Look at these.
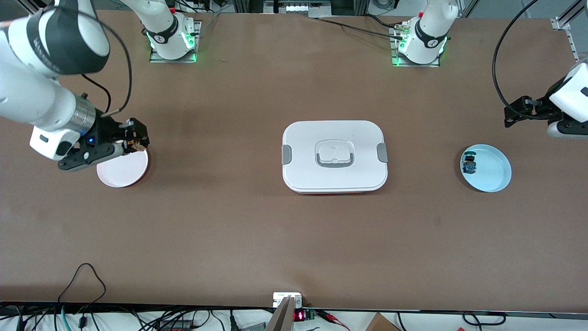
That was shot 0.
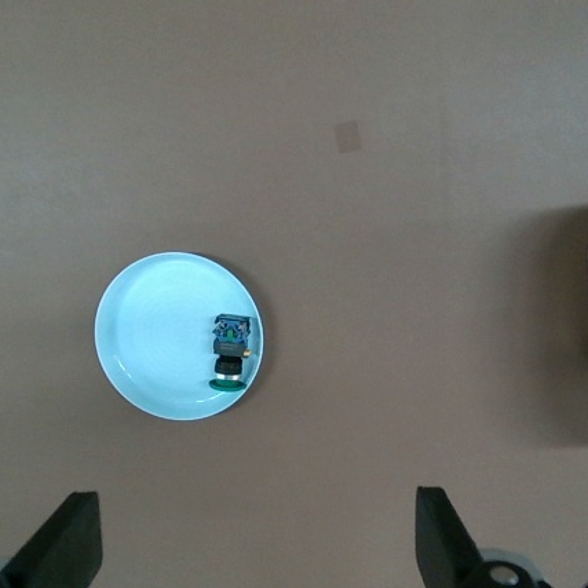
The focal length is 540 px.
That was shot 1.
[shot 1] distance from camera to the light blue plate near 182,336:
23.2 inches.
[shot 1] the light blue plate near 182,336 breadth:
7.3 inches.
